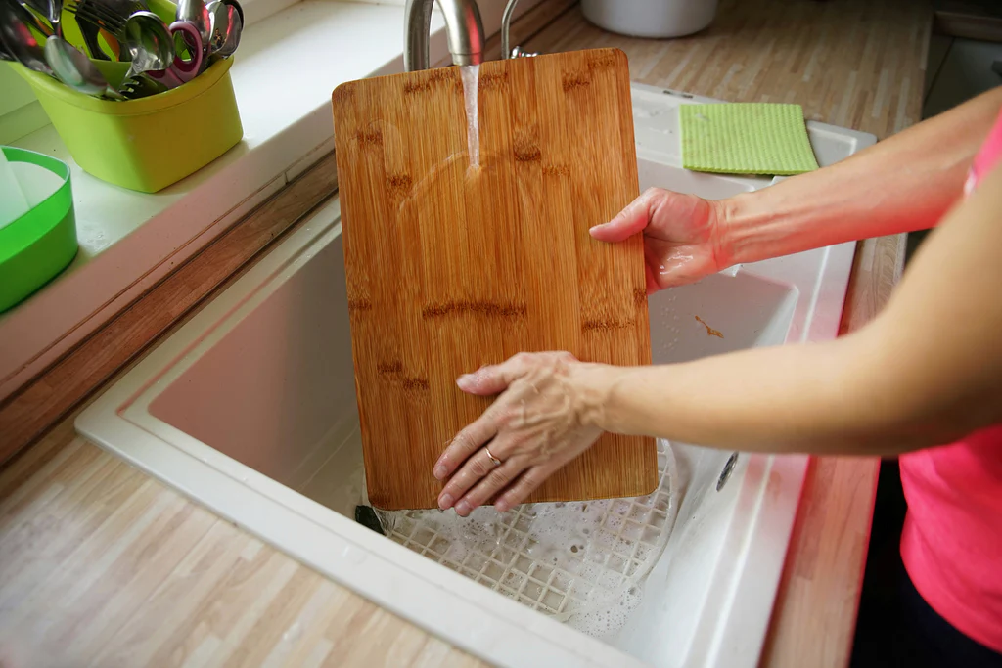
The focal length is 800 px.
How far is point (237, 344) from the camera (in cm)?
75.3
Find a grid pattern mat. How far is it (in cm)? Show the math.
Position in the image: (551, 546)
Edge pixels: (390, 538), (665, 540)
Size in the image = sqrt((665 - 390)^2 + (540 - 538)^2) = 275 px
True size ≈ 27.7 cm
Depth = focal length * true size / size in the image = 800 * 27.7 / 275 = 80.6 cm
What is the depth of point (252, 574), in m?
0.577
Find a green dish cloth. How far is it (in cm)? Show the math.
Position in the image: (746, 138)
Edge pixels: (681, 133), (809, 143)
Size in the image = sqrt((809 - 681)^2 + (143 - 133)^2) = 128 px
True size ≈ 16.3 cm
Depth = focal length * true size / size in the image = 800 * 16.3 / 128 = 101.9 cm
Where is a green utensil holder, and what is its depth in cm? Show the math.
Position in the image: (144, 128)
Edge pixels: (52, 124), (243, 128)
Size in the image = sqrt((243 - 52)^2 + (128 - 124)^2) = 191 px
True size ≈ 17.5 cm
Depth = focal length * true size / size in the image = 800 * 17.5 / 191 = 73.3 cm
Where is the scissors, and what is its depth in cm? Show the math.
Position in the image: (179, 64)
Edge pixels: (171, 87), (193, 24)
Size in the image = sqrt((193 - 171)^2 + (87 - 24)^2) = 67 px
True size ≈ 5.9 cm
Depth = focal length * true size / size in the image = 800 * 5.9 / 67 = 70.4 cm
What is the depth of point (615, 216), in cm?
71.9
